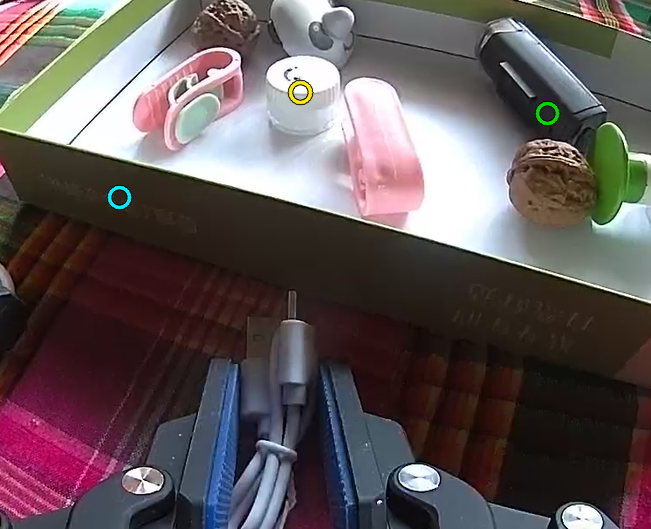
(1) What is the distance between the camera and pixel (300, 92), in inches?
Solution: 7.0
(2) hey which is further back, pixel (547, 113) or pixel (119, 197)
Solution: pixel (547, 113)
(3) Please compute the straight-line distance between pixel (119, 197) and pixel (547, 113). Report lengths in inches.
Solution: 5.8
